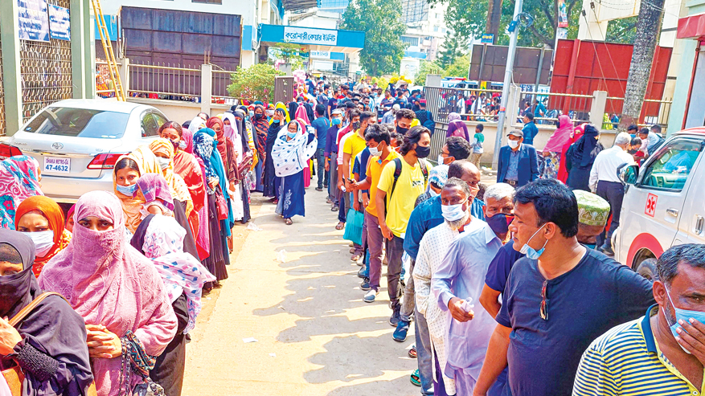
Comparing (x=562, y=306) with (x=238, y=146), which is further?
(x=238, y=146)

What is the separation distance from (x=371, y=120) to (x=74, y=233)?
645cm

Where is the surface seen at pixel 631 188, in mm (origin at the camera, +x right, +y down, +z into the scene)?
(2890, -98, 6605)

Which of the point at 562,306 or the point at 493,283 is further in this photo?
the point at 493,283

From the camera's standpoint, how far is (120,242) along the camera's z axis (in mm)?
2960

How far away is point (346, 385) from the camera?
16.2 feet

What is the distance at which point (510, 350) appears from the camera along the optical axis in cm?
261

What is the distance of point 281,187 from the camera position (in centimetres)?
1060

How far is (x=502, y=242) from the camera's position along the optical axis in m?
3.64

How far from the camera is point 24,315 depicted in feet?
8.05

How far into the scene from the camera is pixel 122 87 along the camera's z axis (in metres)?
17.1

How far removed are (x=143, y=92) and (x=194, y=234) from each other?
13.0m

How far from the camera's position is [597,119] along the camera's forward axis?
1737cm

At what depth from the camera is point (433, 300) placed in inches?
150

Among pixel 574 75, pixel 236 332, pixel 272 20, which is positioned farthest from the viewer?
pixel 272 20

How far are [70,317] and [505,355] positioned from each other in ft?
6.15

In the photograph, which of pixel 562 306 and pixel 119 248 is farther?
pixel 119 248

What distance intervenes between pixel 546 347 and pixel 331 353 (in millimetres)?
3356

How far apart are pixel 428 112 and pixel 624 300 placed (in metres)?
10.2

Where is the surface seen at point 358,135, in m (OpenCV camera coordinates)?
(0.08, -0.87, 8.77)

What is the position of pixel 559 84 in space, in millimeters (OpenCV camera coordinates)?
(5925, -3249, 18297)

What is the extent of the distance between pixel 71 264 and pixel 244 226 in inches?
274

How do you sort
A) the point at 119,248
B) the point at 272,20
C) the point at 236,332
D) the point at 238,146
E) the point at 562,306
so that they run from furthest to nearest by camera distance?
the point at 272,20
the point at 238,146
the point at 236,332
the point at 119,248
the point at 562,306
